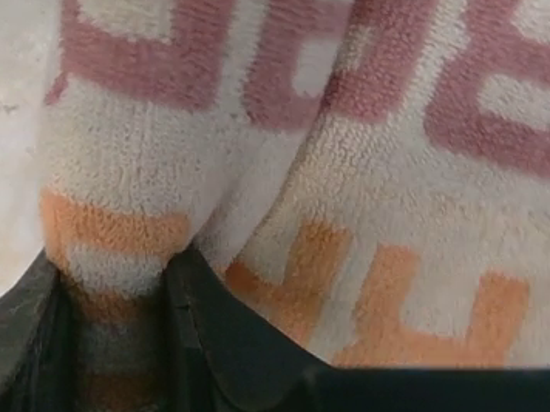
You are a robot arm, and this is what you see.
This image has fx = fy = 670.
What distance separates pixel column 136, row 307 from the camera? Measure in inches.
4.8 inches
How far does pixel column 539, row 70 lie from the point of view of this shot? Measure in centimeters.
13.8 centimeters
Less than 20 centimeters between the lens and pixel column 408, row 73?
yes
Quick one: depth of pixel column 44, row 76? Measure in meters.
0.145 meters
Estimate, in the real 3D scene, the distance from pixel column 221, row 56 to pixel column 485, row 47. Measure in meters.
0.054 meters
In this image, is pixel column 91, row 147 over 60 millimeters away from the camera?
yes
